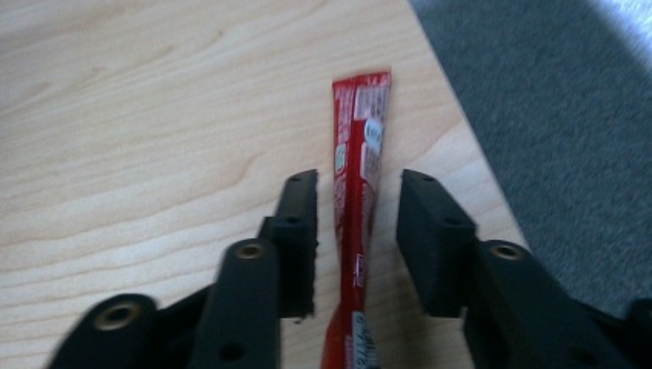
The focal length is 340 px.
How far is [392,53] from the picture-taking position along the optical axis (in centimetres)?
16.4

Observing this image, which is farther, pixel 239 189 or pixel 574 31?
pixel 574 31

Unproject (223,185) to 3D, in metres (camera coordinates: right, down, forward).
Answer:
(-0.045, 0.001, 0.147)

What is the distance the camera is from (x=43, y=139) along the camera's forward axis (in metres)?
0.187

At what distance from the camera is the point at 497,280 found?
61 mm

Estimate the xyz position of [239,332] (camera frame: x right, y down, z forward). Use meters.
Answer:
(-0.013, 0.023, 0.051)

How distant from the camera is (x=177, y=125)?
170 millimetres

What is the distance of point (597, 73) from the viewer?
2.659 ft

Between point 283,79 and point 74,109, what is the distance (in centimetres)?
12.8

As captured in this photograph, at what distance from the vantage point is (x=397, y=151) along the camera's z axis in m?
0.138

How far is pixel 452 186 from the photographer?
12.7cm

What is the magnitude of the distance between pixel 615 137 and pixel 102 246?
0.950m

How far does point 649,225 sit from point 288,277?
0.848 meters

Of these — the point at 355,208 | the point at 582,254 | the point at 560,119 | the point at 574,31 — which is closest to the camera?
the point at 355,208

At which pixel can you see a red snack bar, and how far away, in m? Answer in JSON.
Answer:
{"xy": [357, 154], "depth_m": 0.114}

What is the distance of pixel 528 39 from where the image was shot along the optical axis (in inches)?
35.45

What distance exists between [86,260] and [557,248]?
2.513 feet

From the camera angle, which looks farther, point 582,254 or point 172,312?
point 582,254
